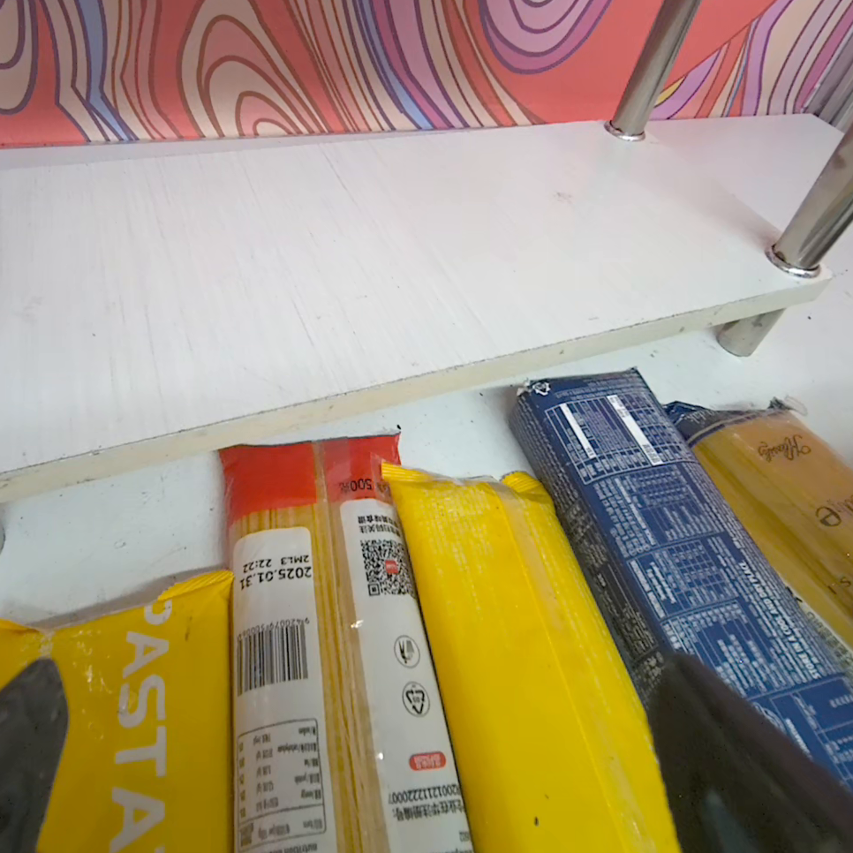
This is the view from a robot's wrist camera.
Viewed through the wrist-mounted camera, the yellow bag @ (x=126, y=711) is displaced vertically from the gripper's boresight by 9.8 cm down.
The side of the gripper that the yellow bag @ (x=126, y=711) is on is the left.
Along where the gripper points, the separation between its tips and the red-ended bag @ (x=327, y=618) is 9.8 cm.
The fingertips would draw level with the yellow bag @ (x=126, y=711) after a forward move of 6.6 cm.
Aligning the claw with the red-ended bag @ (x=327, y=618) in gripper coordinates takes 0.8 cm to the left and 9.6 cm down.
